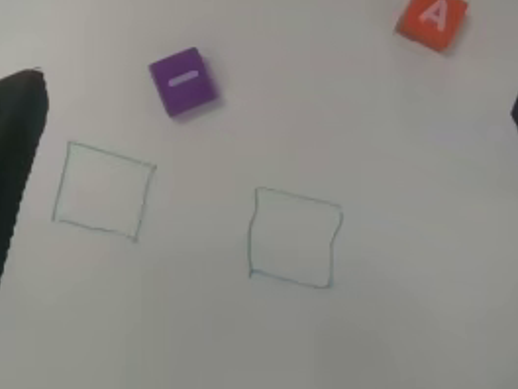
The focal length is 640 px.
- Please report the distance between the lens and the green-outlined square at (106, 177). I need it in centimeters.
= 36.5
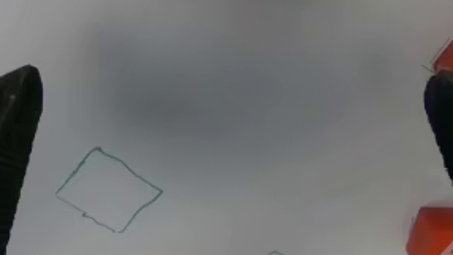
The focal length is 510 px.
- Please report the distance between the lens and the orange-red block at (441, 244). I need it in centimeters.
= 24.0
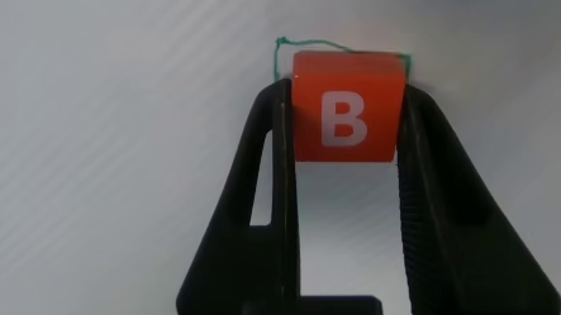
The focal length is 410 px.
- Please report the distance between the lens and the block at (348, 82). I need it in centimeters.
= 10.7
